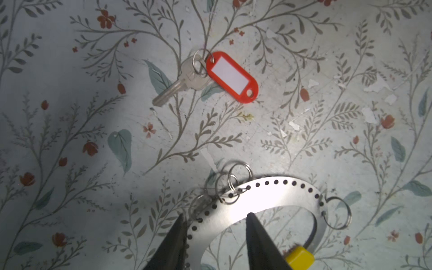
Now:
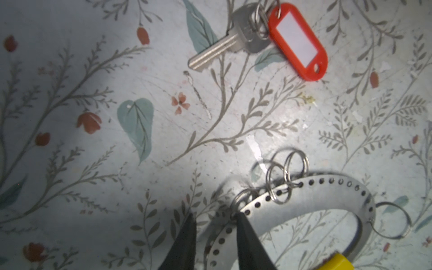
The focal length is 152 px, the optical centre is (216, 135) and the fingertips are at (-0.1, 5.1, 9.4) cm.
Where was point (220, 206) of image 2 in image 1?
[185, 205]
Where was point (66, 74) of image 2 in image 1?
[75, 119]
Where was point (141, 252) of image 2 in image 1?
[129, 241]
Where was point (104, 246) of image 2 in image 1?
[103, 236]
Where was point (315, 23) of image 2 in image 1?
[245, 60]
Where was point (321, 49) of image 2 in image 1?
[251, 79]
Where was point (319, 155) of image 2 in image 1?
[264, 159]
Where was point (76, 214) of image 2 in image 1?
[84, 212]
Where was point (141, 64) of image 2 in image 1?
[121, 107]
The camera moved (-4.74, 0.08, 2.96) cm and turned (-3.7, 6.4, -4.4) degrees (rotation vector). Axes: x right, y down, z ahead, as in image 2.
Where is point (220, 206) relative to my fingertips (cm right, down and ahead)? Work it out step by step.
Match in image 1: (185, 205)
Lens distortion: small
With the camera's turn undone = (185, 205) rotated by (3.7, -6.4, 4.4) degrees = (163, 192)
Disparity in x = 163 - 220 = -57 px
Pixels from centre = 163 - 216 = -53 px
Depth = (focal length * move right - pixels from centre * move ahead) / disparity = (152 * (-4.74) - (-53) * 2.96) / (-57) = (-720.48 - (-156.88)) / (-57) = -563.6 / (-57) = 9.9 cm
Right of the camera ~ 0.3 cm
Down from the camera ~ 4.4 cm
From the fingertips = (right, down, depth) - fingertips = (0.3, 4.4, 9.9) - (-0.1, 5.1, 9.4) = (0.4, -0.7, 0.5) cm
Would the fingertips close on that exact spot? maybe
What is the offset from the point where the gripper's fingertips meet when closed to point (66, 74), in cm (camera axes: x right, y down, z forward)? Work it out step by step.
Match in image 1: (75, 119)
Lens distortion: small
With the camera's turn undone = (75, 119) rotated by (3.7, -6.4, 4.4) degrees = (40, 93)
Disparity in x = 40 - 66 = -26 px
Pixels from centre = 40 - 216 = -176 px
Depth = (focal length * move right - pixels from centre * move ahead) / disparity = (152 * (-4.74) - (-176) * 2.96) / (-26) = (-720.48 - (-520.96)) / (-26) = -199.52 / (-26) = 7.7 cm
Right of the camera ~ -7.6 cm
Down from the camera ~ -2.9 cm
From the fingertips = (right, down, depth) - fingertips = (-7.6, -2.9, 7.7) - (-0.1, 5.1, 9.4) = (-7.5, -8.0, -1.7) cm
Would the fingertips close on that exact spot? no
